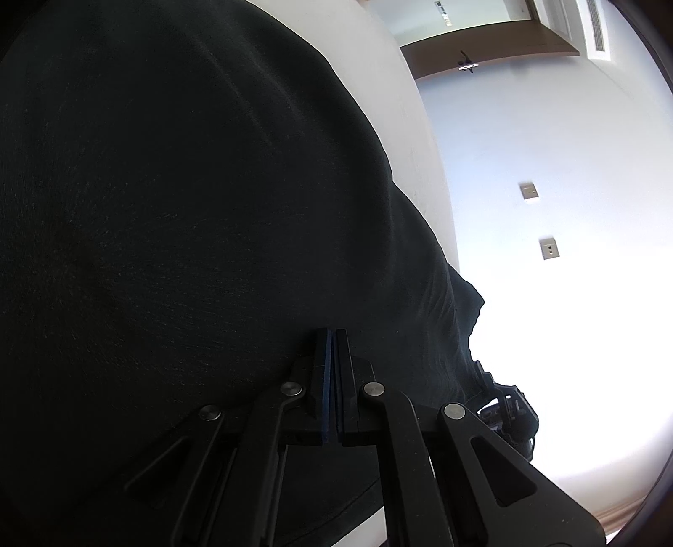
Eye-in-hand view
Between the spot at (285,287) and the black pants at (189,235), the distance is 45mm.
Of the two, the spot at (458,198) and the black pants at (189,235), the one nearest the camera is the black pants at (189,235).
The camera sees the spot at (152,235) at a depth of 69mm.
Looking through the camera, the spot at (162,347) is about 68mm away.
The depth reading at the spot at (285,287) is 108mm.
